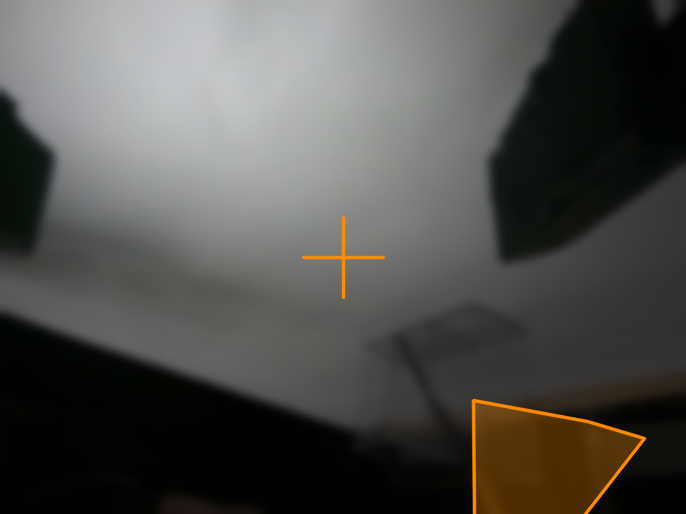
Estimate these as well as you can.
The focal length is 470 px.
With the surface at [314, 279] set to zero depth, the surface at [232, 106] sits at -120mm.
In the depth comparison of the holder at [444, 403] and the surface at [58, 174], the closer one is the surface at [58, 174].
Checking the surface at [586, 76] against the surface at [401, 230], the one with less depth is the surface at [586, 76].
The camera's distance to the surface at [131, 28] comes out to 184mm.
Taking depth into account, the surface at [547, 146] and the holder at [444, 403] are 268mm apart.
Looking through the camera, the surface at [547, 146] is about 72mm away.
